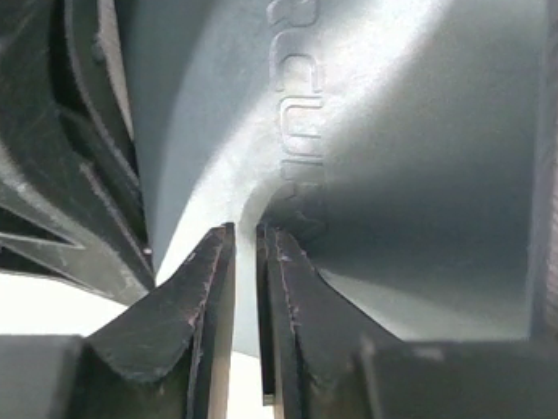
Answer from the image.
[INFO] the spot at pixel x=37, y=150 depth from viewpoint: 5.0 inches
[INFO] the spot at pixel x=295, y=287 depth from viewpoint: 4.1 inches
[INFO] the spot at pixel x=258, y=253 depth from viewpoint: 5.9 inches
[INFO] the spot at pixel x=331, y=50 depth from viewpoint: 5.0 inches
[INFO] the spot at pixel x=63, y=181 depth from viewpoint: 5.5 inches
